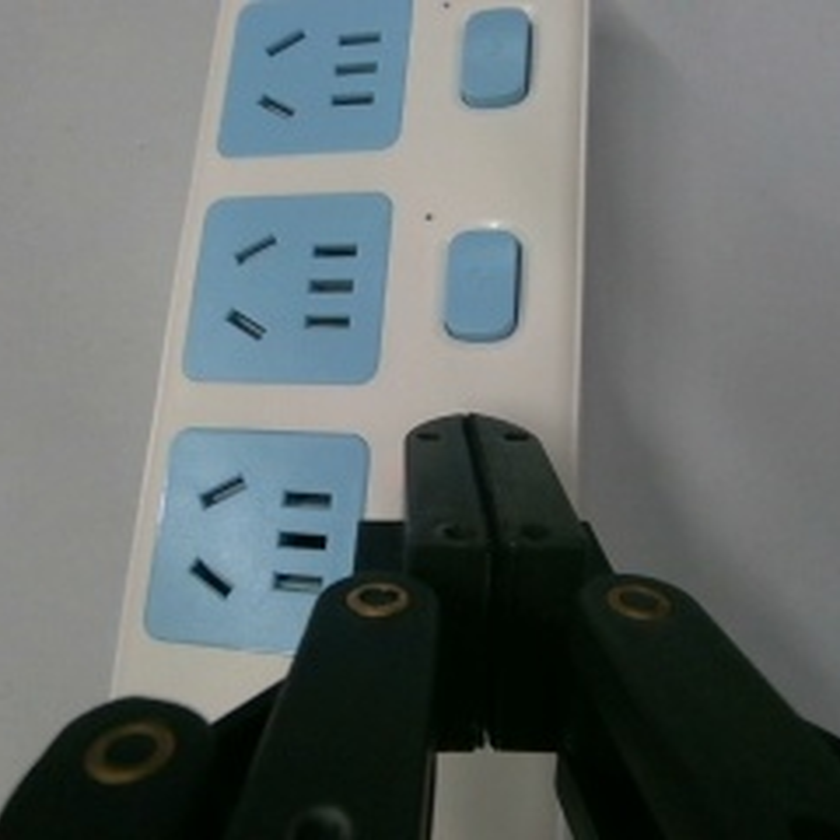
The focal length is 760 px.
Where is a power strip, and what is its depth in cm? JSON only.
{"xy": [295, 299], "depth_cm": 12.7}
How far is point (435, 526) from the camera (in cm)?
7.4
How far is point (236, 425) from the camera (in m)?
0.124
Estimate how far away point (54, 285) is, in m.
0.177
